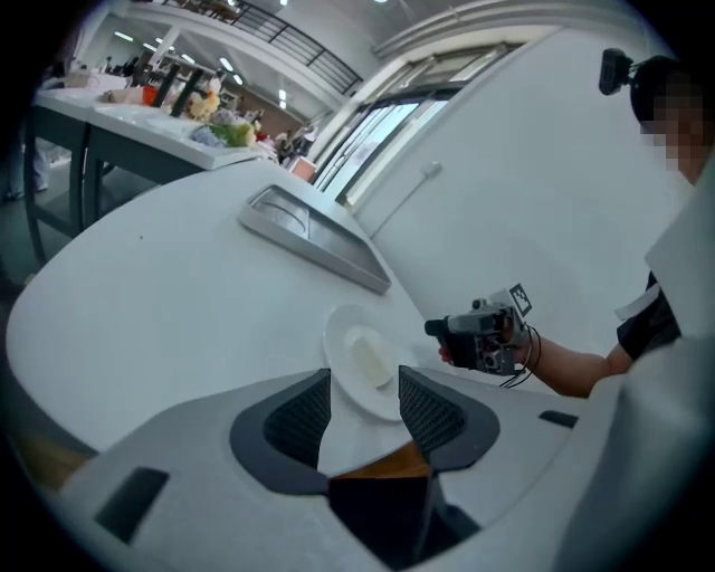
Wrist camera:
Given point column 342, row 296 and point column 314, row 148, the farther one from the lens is point column 314, row 148.
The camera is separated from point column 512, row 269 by 17.9 inches.
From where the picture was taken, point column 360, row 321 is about 9.5 inches away.
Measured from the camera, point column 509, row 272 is 18.1 inches away.
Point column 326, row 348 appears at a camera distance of 6.4 inches.
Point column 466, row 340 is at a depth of 9.9 inches.
